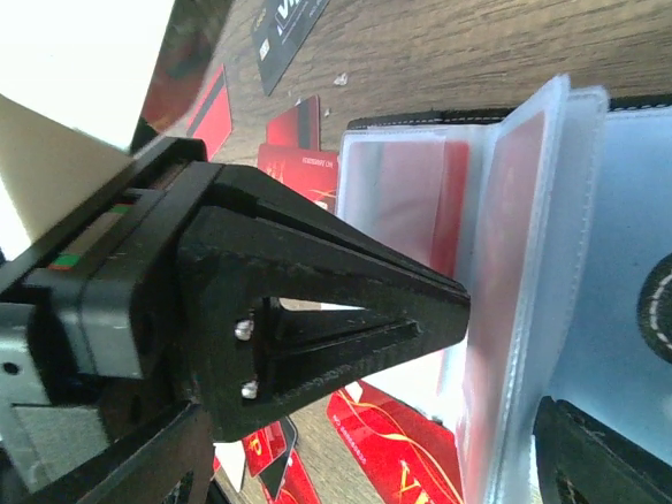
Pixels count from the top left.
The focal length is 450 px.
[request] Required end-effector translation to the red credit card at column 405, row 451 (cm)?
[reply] 1.3 centimeters to the right, 6.6 centimeters down and 5.3 centimeters forward in the hand's frame.
